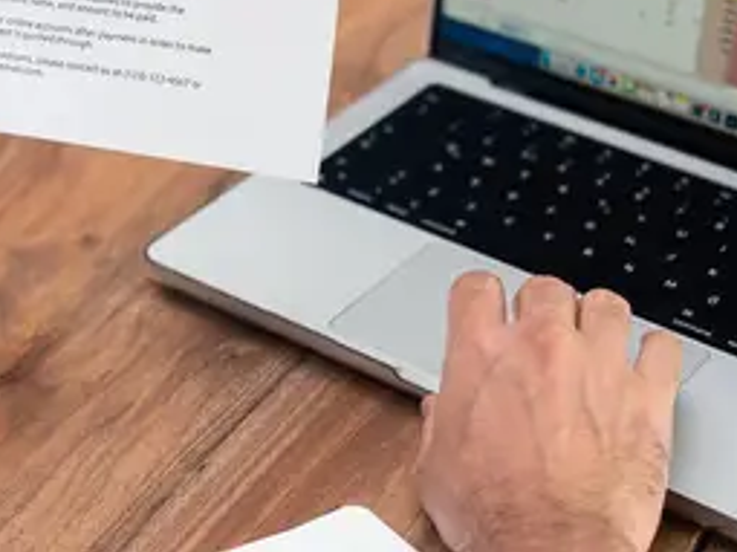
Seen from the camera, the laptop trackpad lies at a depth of 1.28 meters.
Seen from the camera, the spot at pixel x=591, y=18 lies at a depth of 1.39 meters.
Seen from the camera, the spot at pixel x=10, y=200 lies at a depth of 1.39 meters.
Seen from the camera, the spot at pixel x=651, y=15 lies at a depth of 1.36 meters.
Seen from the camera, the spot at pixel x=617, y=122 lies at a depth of 1.39 meters.
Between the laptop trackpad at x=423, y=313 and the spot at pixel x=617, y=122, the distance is 0.16 meters.
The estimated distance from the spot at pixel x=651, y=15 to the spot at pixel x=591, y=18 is 0.03 meters.
